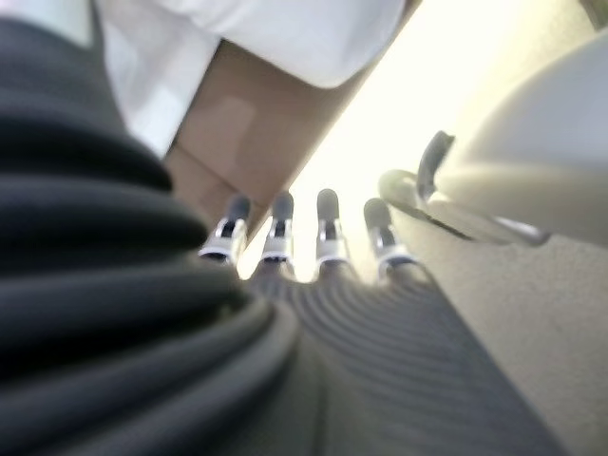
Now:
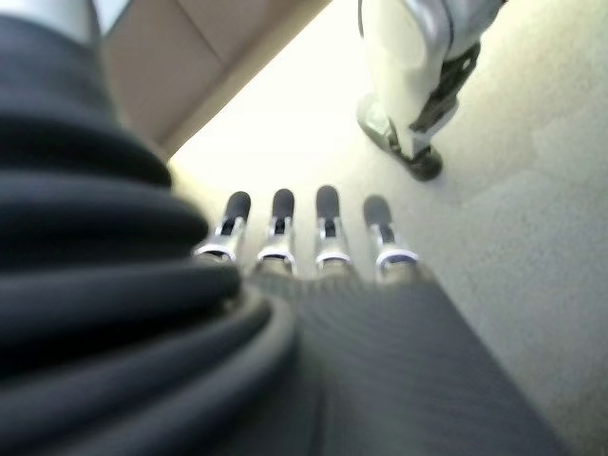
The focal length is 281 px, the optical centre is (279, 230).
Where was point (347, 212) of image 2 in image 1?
hidden
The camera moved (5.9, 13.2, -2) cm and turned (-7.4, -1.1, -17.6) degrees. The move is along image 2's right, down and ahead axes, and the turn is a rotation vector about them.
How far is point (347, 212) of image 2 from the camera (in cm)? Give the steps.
In image 1: hidden, so can't triangulate
Depth ≈ 50.8 cm
